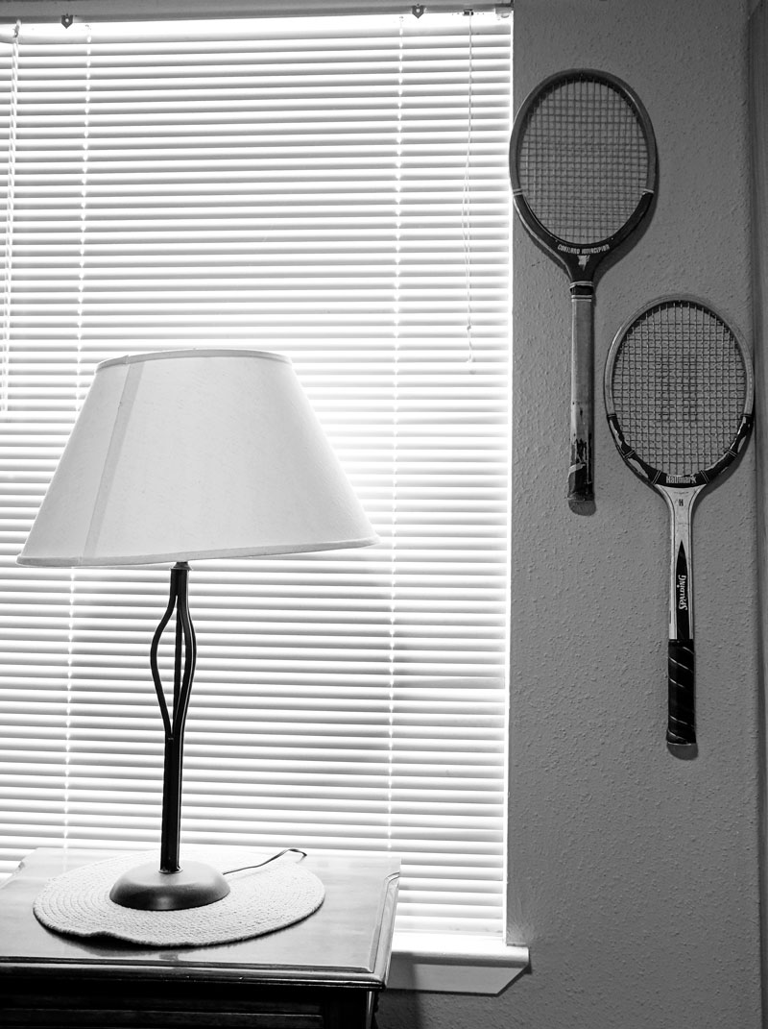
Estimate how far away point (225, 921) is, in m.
1.179
